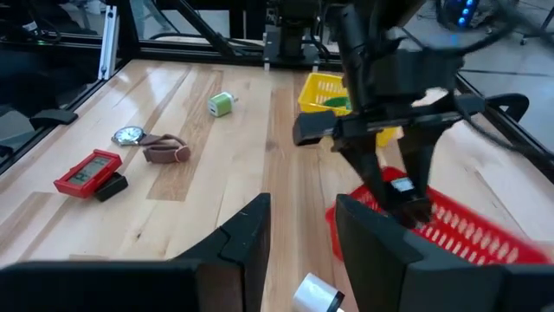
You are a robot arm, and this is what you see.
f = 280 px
**Question:** As seen in the photo, which lies farther from the camera: the spot at pixel column 313, row 30 or the spot at pixel column 458, row 132?
**Answer:** spot at pixel column 313, row 30

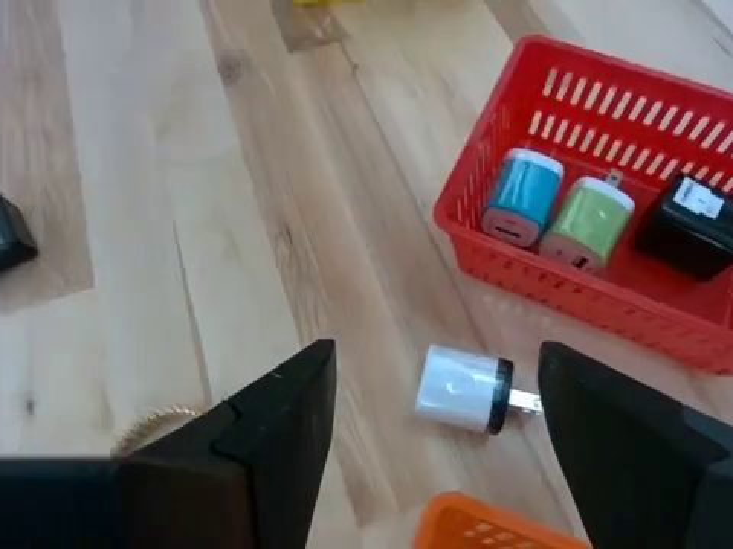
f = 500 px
**Question:** As seen in the photo, which lies farther from the camera: the spot at pixel column 428, row 46 or the spot at pixel column 475, row 438?
**Answer:** spot at pixel column 428, row 46

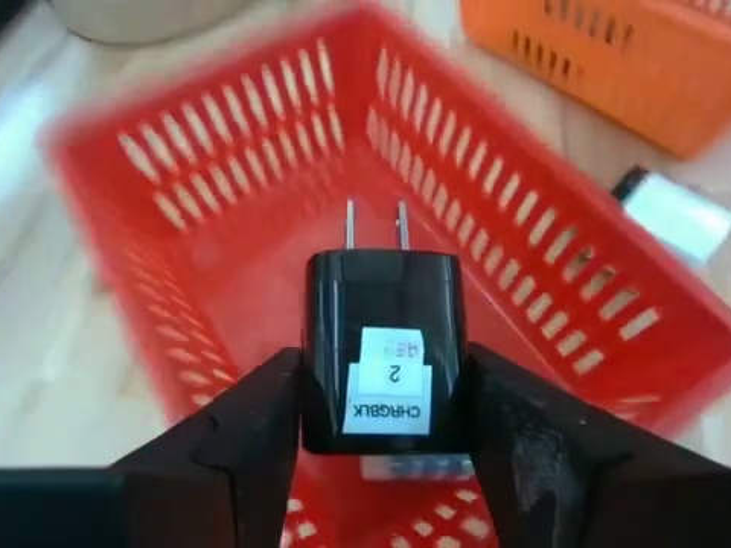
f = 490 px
**Question:** As seen in the photo, which lies farther from the camera: the spot at pixel column 367, row 168 or the spot at pixel column 657, row 318?
**Answer:** spot at pixel column 367, row 168

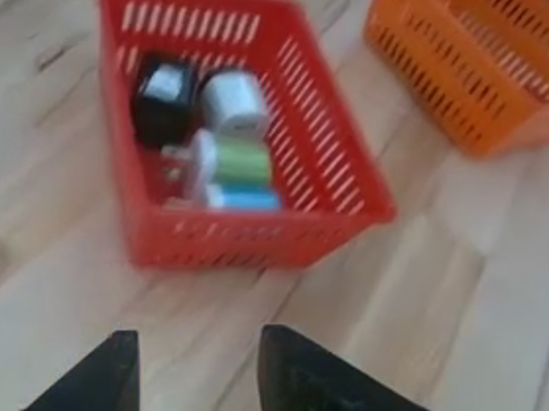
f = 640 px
**Question:** As seen in the photo, which lies farther from the camera: the spot at pixel column 427, row 174 or the spot at pixel column 172, row 396?
**Answer:** spot at pixel column 427, row 174

